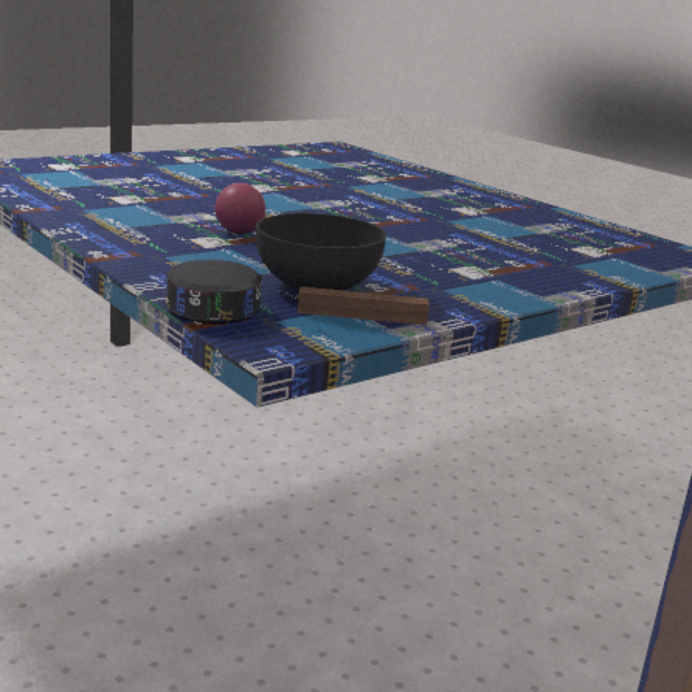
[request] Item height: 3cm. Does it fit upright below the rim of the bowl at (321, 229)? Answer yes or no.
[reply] Yes
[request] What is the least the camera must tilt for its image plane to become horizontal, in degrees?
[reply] 68
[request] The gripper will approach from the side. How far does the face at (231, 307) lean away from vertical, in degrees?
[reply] 0
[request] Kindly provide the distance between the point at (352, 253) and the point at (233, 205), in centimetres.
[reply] 24
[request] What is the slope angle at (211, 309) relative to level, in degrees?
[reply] 90
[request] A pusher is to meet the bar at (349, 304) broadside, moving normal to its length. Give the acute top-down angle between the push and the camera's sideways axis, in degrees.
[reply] 90
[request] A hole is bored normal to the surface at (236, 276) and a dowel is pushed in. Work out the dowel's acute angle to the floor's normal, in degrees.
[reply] 1
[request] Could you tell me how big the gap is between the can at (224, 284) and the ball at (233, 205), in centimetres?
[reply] 19
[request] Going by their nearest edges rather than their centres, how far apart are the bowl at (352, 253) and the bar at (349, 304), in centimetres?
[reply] 1
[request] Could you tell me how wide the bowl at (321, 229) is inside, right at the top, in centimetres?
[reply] 12
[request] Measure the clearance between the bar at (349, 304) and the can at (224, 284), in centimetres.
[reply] 3
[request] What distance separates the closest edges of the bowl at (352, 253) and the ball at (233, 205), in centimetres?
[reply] 11
